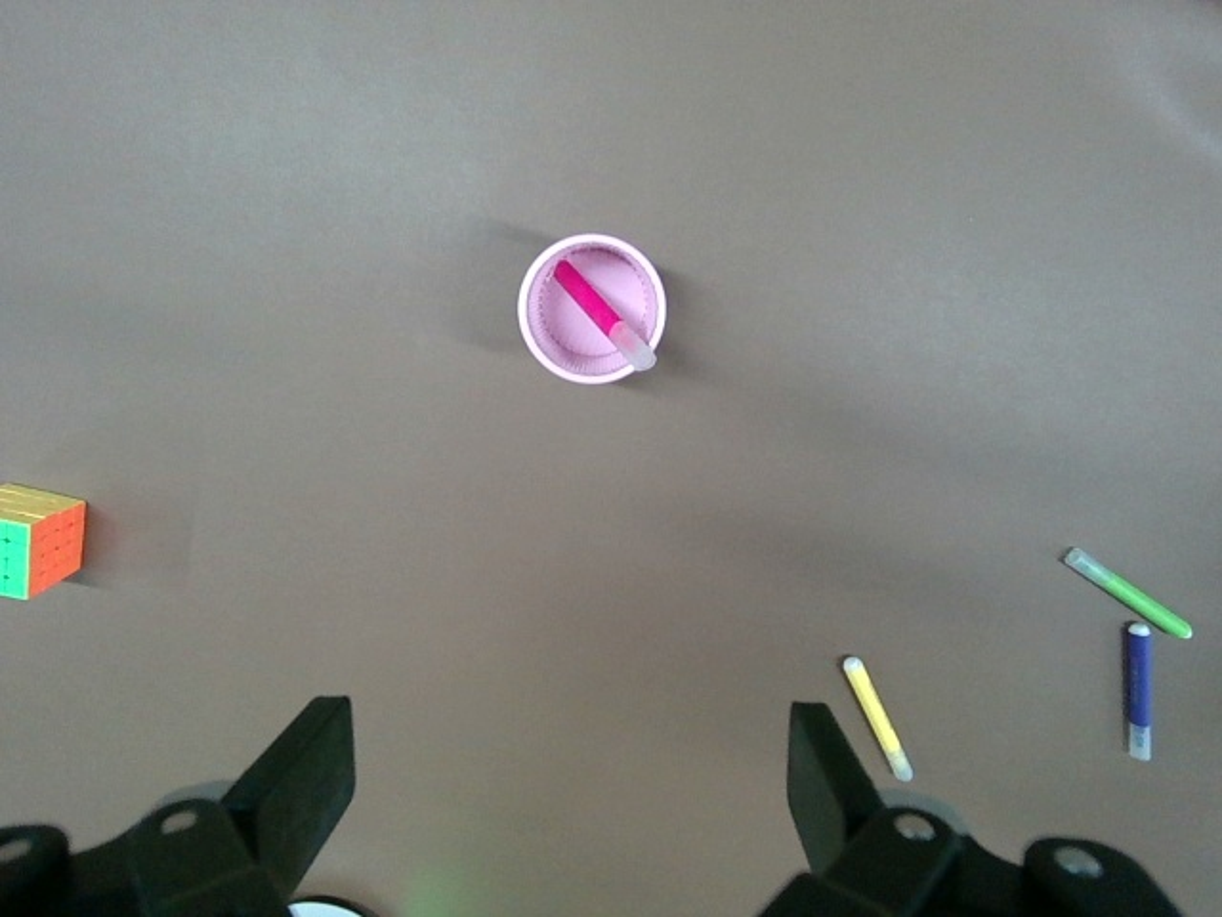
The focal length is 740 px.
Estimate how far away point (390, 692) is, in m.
0.624
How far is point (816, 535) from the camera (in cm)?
59.9
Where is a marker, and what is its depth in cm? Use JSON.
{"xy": [598, 314], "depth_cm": 47.8}
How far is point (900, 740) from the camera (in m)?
0.649
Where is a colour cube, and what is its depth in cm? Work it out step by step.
Pixel: (42, 541)
Opposite edges: (43, 491), (43, 591)
Size in the image = 591 − 491 = 100 px
Real size ≈ 7.6 cm
Distance from the camera = focal length × real size ÷ size in the image = 740 × 7.6 ÷ 100 = 56.2 cm
